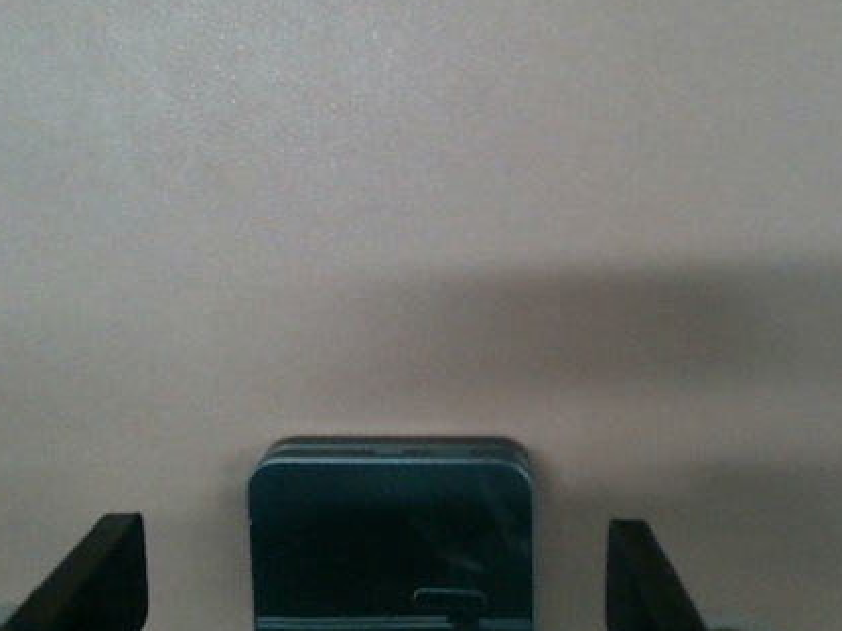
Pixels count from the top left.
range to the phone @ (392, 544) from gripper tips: 3.4 centimetres.
